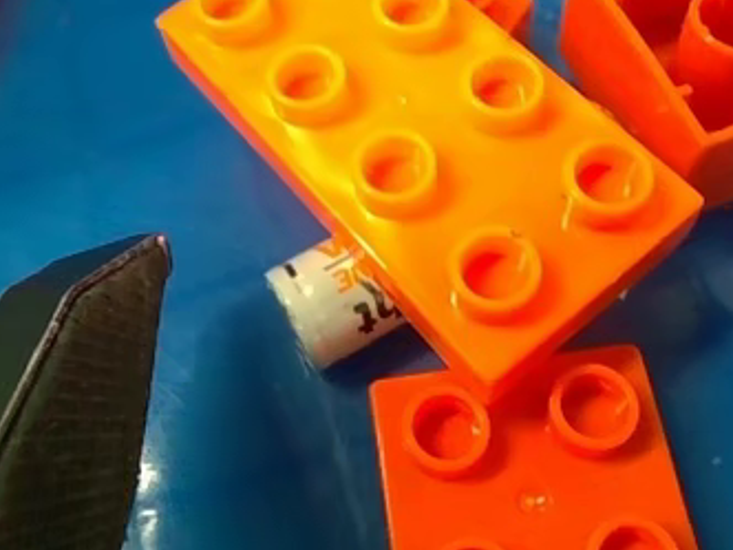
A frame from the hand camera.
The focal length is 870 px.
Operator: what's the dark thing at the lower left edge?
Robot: a black gripper finger
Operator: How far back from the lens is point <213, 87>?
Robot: 0.107m from the camera.
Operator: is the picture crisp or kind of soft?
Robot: it's a bit soft and smeary, with strong, saturated colours.
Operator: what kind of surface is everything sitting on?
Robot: a smooth, shiny blue surface.
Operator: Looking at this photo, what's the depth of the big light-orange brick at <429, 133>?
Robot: Depth: 0.100m.
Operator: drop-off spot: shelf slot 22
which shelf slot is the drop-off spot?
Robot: slot 22
